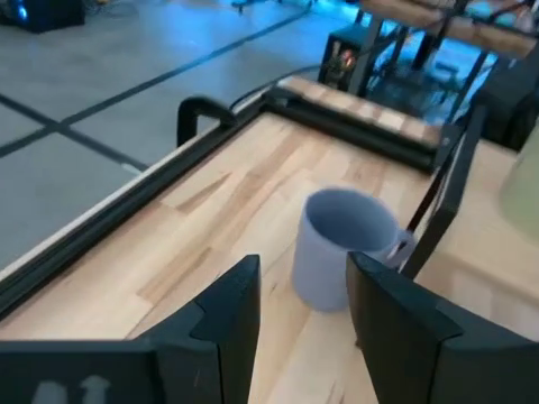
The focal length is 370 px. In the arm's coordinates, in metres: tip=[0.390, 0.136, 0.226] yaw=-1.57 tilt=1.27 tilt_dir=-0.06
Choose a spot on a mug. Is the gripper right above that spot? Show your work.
Mug: at (348, 223)
Going straight down, the gripper lands: below the picture
Error right in the picture ~ 0.096 m
Error up in the picture ~ 0.207 m
Picture right, in the arm's axes = (cos(yaw), sin(yaw)) = (cos(-1.57), sin(-1.57)) = (0.001, -1.000)
Picture up, in the arm's axes = (-sin(yaw), cos(yaw)) = (1.000, 0.001)
Move = error right * picture right + error up * picture up = 0.096 * (0.001, -1.000) + 0.207 * (1.000, 0.001) = (0.207, -0.096) m
New position = tip + move = (0.390, 0.136) + (0.207, -0.096) = (0.597, 0.040) m
Distance to move = sqrt(0.207**2 + (-0.096)**2) = 0.228 m
Lined up (within 0.02 m)? 0.228 >= 0.02, so no
